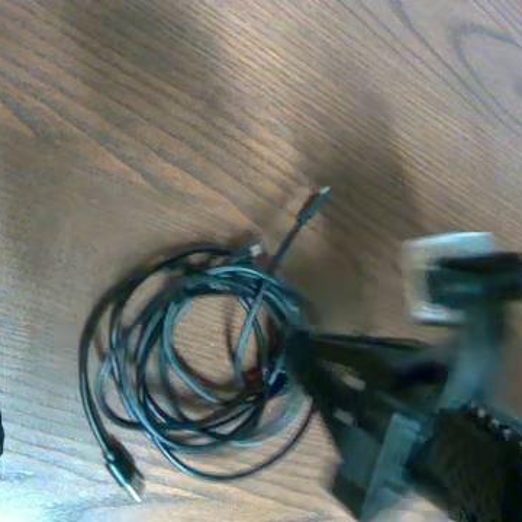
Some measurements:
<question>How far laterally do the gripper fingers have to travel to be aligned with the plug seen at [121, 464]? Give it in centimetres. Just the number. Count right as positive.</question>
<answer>-5.9</answer>
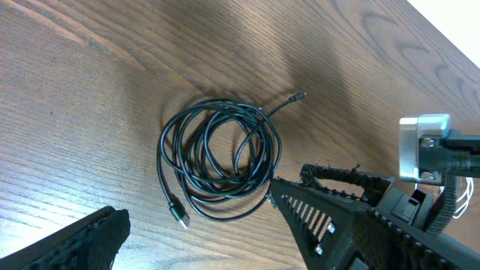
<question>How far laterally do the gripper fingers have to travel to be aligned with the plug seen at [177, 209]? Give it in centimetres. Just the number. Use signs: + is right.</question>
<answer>-7.2</answer>
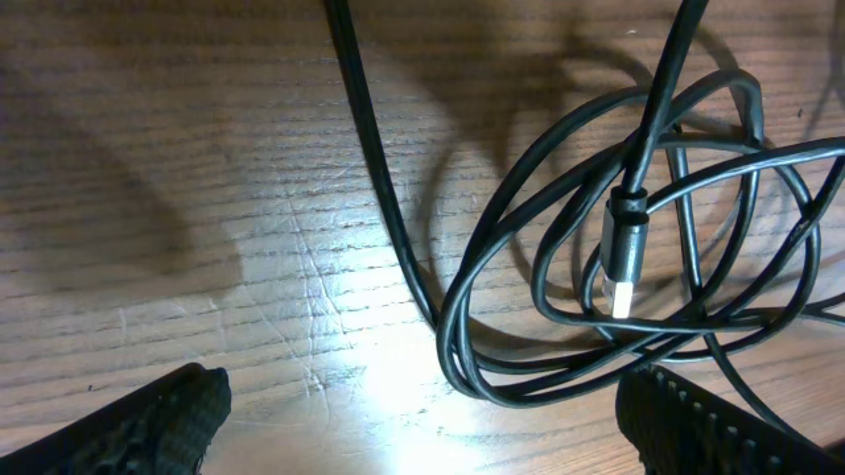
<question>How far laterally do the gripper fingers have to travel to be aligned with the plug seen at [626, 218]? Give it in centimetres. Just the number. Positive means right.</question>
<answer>4.7</answer>
